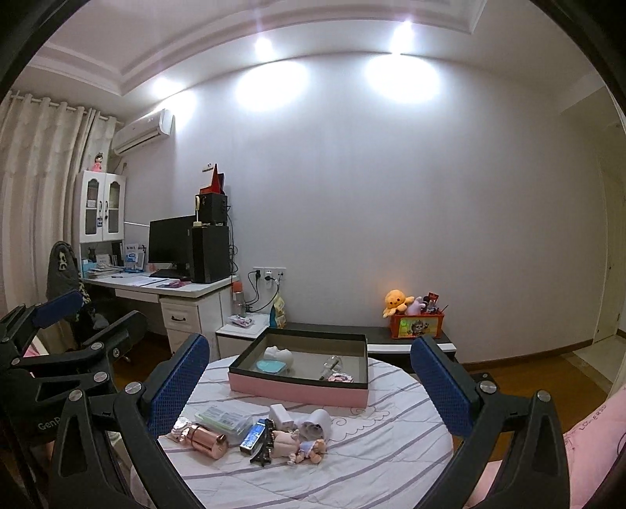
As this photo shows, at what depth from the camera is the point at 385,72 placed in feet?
4.32

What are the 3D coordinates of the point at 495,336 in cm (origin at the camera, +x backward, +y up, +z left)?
(-138.8, -52.8, -144.8)

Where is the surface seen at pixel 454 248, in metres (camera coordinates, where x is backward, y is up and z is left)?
(-1.394, 0.135, -0.971)

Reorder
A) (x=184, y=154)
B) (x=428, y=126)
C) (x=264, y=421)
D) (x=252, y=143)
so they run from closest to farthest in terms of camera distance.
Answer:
1. (x=264, y=421)
2. (x=428, y=126)
3. (x=252, y=143)
4. (x=184, y=154)

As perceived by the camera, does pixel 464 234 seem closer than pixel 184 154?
Yes

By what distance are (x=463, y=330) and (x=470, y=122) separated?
1.54 metres

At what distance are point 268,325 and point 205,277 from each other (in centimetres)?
50.1

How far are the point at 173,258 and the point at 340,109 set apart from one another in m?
1.65

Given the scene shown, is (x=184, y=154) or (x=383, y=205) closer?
(x=383, y=205)

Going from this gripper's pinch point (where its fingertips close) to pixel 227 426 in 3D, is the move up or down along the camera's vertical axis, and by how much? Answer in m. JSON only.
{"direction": "down", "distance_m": 0.204}

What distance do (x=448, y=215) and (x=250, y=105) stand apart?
5.520 feet

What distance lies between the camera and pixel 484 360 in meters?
1.43

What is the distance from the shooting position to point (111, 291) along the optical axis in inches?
54.78

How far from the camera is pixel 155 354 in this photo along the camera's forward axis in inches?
67.67

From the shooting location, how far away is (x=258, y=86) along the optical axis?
1.52 m

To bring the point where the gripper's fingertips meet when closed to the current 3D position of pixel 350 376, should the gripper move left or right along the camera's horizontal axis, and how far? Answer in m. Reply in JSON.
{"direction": "right", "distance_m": 0.093}

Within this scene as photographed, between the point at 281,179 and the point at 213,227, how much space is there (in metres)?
0.56

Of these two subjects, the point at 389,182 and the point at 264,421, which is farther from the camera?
the point at 389,182

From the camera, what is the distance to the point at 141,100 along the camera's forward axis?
5.292 ft

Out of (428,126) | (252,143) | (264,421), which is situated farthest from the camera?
(252,143)

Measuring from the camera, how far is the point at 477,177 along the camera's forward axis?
1293mm

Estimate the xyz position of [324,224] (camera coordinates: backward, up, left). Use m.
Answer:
(-1.547, 0.283, -0.106)

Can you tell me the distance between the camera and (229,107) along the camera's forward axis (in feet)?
5.20

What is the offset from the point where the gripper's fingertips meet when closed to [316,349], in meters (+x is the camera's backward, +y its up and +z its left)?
(-0.489, -0.180, -0.022)

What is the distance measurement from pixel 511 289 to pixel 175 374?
2.00 meters

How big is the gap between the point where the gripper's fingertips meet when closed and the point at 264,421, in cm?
31.0

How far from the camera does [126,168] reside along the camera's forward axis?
187.7 centimetres
